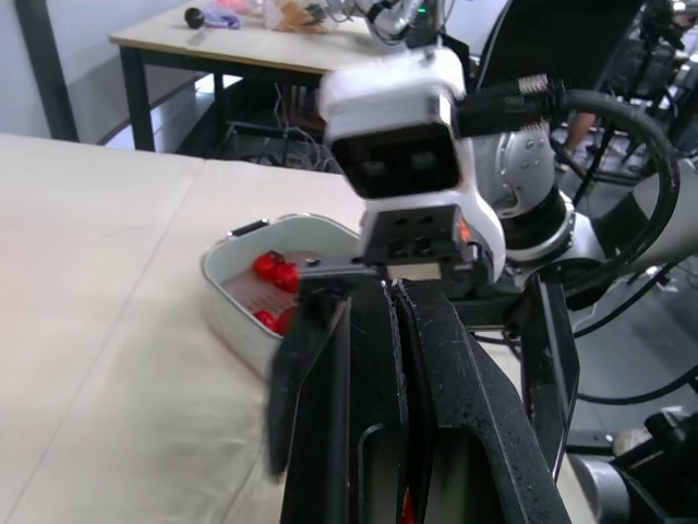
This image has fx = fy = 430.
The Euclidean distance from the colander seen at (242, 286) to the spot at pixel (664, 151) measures 34 cm.
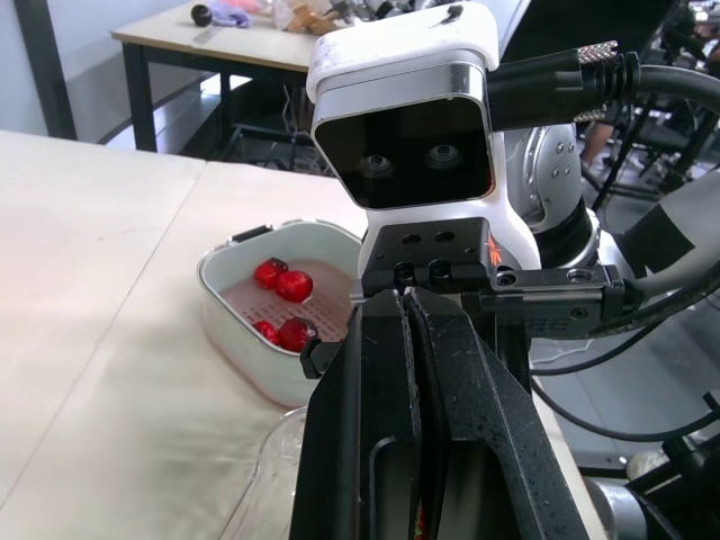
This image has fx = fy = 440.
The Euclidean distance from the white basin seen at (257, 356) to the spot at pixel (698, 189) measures 31 cm.
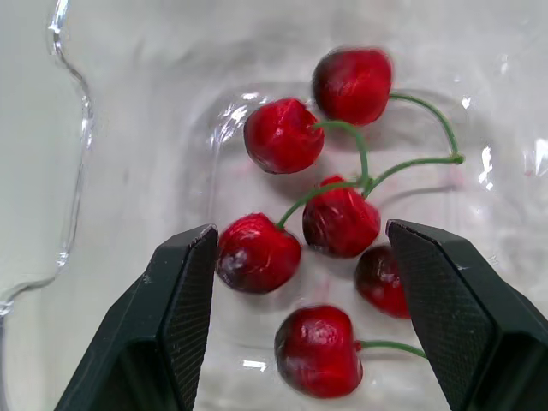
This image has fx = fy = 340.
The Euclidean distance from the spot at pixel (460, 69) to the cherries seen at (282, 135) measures 10 cm.
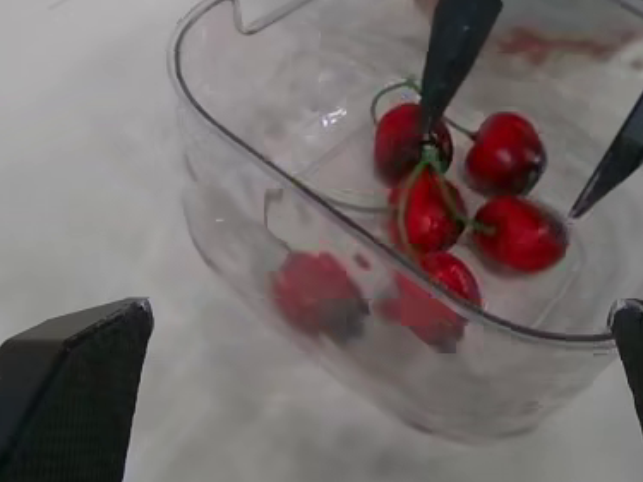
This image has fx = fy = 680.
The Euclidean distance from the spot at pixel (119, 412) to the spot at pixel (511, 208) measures 19 cm.
